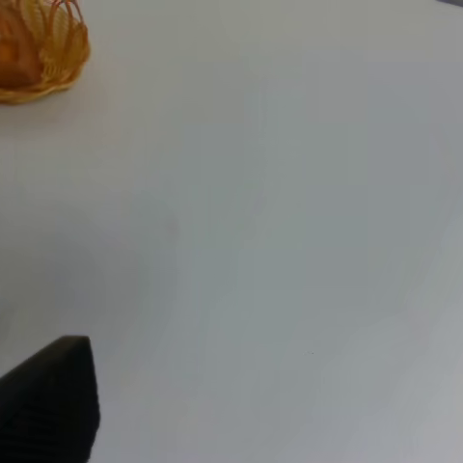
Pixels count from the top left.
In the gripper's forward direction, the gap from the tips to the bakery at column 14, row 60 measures 0.374 meters.
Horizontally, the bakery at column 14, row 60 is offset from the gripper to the left.
